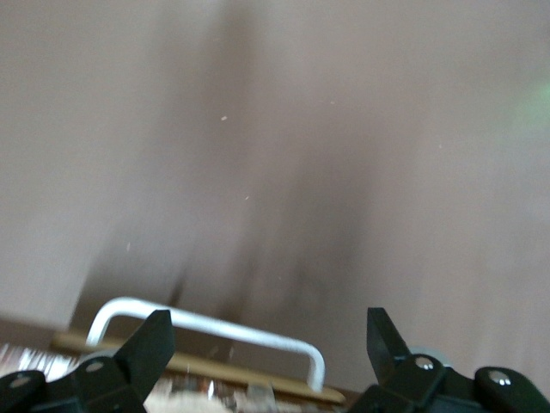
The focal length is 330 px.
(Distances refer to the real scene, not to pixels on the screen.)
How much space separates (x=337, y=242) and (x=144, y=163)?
0.840ft

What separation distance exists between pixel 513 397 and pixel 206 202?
35.1 cm

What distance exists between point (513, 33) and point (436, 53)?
16.0cm

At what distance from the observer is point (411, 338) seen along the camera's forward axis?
43.3cm

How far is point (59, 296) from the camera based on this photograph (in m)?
0.35

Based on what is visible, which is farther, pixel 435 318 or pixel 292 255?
pixel 435 318

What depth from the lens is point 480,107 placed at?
0.51m

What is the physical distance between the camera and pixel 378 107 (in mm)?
470

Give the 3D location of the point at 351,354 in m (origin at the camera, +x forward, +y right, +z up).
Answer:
(0.413, 0.091, -0.179)

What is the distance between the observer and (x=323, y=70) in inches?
18.07

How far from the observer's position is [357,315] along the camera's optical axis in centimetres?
42.2

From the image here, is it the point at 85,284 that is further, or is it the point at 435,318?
the point at 435,318

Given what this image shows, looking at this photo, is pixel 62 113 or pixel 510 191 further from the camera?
pixel 510 191

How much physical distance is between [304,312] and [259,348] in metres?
0.07

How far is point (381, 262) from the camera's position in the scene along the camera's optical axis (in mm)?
439

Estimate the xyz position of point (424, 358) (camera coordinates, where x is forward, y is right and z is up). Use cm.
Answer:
(10.8, 4.8, -4.8)

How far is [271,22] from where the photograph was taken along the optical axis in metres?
0.45
